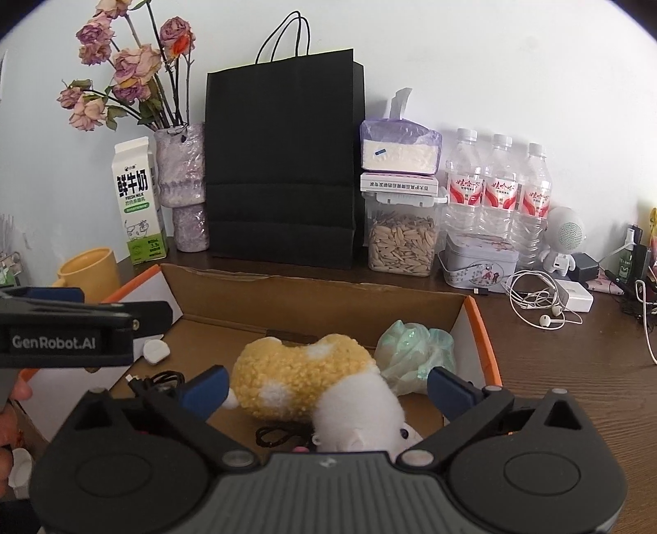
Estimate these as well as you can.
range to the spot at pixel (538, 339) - 29.9 cm
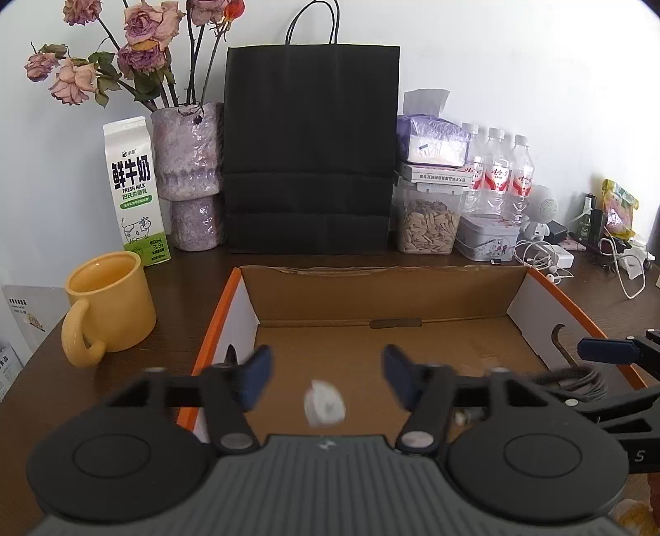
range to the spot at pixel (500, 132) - 47.3 cm
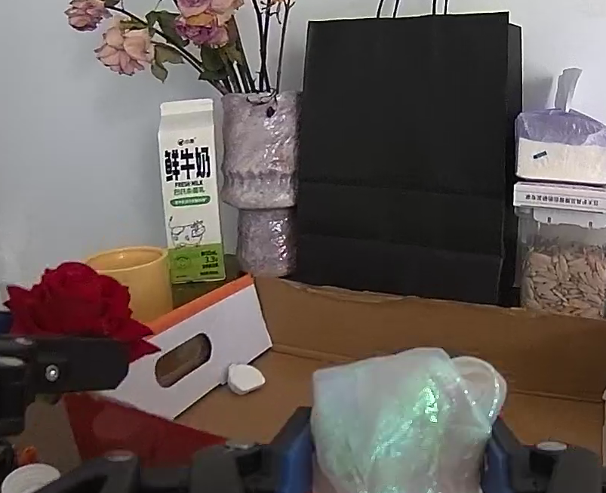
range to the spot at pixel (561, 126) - 49.6 cm
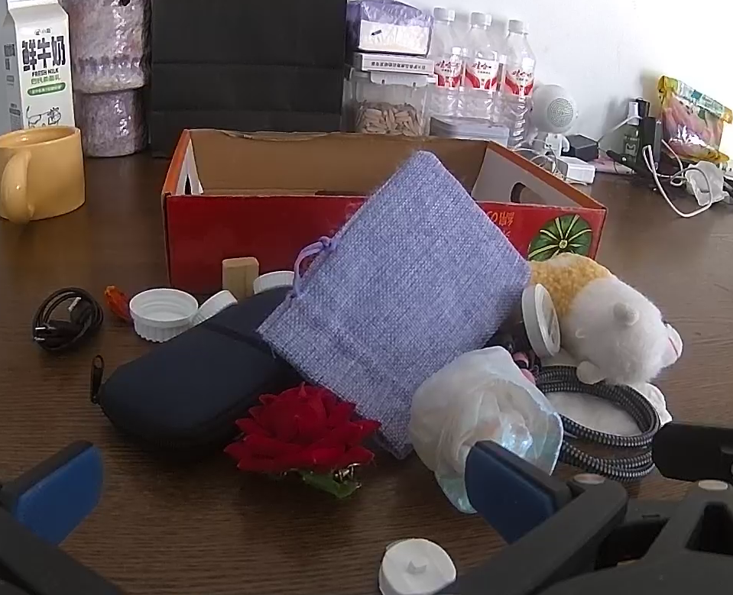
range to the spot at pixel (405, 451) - 25.4 cm
